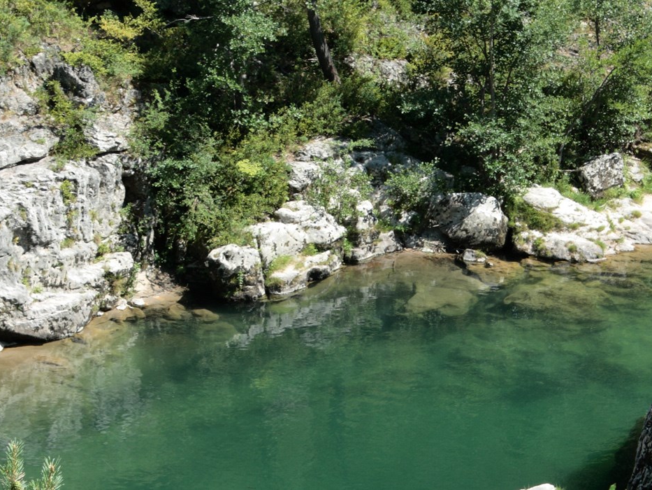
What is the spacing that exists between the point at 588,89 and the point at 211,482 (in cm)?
1849

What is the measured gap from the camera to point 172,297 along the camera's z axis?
22236 millimetres

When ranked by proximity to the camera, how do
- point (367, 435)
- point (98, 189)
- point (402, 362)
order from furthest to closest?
point (98, 189), point (402, 362), point (367, 435)

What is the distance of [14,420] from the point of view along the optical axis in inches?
653

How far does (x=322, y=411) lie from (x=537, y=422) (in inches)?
157

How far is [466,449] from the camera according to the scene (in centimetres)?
1499

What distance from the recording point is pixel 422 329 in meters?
20.1

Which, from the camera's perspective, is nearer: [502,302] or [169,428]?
[169,428]

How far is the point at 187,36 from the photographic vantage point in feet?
86.3

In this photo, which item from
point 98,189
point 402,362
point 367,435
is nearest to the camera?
point 367,435

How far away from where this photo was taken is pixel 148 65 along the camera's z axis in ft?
83.2

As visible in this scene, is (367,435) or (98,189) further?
(98,189)

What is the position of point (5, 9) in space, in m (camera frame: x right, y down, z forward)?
(-8.62, -6.33, 24.32)

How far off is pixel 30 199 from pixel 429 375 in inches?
385

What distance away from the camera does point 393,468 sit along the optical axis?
1458 cm

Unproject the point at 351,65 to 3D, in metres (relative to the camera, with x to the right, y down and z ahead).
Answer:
(0.83, -5.73, 28.43)

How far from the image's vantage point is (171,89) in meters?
24.8

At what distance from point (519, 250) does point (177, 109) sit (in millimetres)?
10004

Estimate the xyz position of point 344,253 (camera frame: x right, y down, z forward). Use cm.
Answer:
(52, 24, 2401)

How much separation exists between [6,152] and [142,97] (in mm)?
4680

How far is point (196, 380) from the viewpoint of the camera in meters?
18.2

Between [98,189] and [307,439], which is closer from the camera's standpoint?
[307,439]

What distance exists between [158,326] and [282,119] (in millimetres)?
7568
